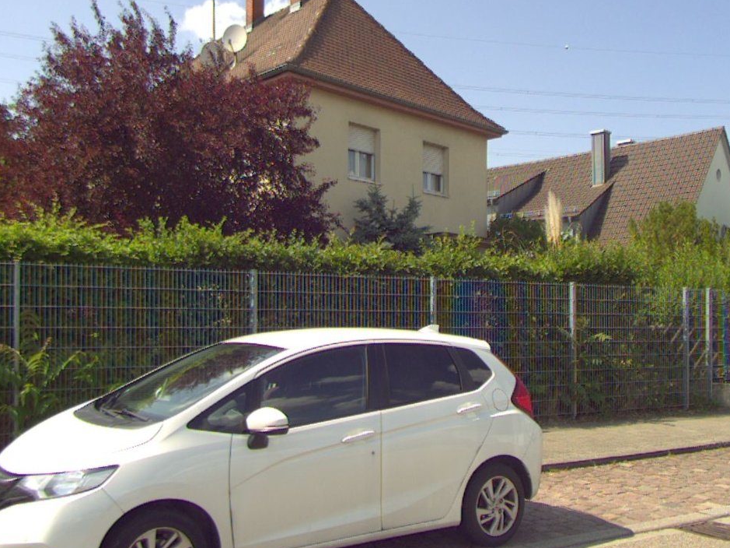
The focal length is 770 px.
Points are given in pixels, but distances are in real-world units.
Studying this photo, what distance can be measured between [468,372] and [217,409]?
6.39 feet

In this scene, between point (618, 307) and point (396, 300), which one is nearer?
point (396, 300)

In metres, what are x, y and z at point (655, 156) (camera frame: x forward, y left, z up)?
(35.14, -13.11, 5.06)

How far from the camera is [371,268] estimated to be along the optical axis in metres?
9.99

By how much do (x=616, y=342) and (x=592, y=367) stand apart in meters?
1.37

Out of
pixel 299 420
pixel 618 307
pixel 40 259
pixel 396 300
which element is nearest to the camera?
pixel 299 420

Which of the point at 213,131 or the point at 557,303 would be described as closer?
the point at 557,303

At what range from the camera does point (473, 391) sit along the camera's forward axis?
18.2 ft

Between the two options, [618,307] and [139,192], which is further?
[618,307]

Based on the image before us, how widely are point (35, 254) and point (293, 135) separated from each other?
6891 mm

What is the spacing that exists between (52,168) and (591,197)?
90.1ft

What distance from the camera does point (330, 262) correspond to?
9834 mm

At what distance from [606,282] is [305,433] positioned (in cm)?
868

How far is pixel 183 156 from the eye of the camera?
13.9 metres

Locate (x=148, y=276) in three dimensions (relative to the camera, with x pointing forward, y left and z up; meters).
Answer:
(8.66, 2.47, -0.03)

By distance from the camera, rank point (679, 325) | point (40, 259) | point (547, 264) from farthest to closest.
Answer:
1. point (679, 325)
2. point (547, 264)
3. point (40, 259)

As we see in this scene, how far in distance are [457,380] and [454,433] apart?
409 mm

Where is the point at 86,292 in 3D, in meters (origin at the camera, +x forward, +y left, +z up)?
(8.29, 3.04, -0.19)

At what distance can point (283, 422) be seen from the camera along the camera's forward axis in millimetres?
4608

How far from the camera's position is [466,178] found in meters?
23.8

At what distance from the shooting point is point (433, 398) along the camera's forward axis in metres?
5.27

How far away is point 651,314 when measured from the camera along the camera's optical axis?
43.9 feet

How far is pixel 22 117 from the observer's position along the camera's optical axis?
1284cm
